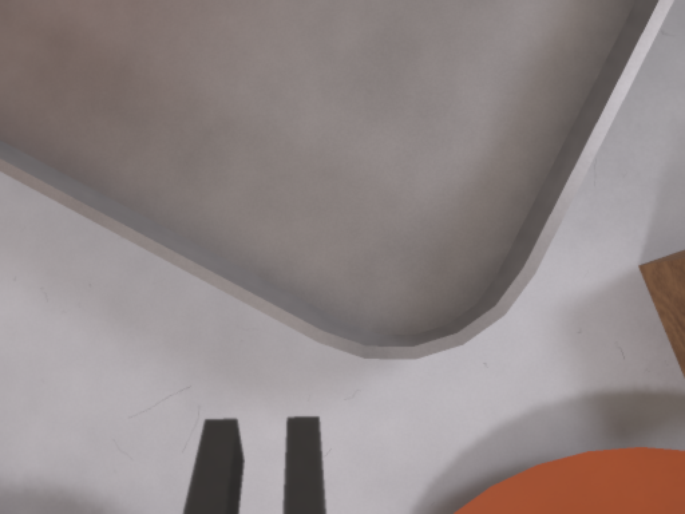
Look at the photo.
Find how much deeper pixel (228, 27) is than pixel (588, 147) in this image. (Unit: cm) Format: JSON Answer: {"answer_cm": 7.1}
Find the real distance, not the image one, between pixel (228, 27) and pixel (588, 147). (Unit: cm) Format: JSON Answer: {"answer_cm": 14.0}
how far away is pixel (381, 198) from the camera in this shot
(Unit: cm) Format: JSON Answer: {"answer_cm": 20.5}
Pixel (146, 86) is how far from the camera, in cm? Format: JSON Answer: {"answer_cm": 22.0}
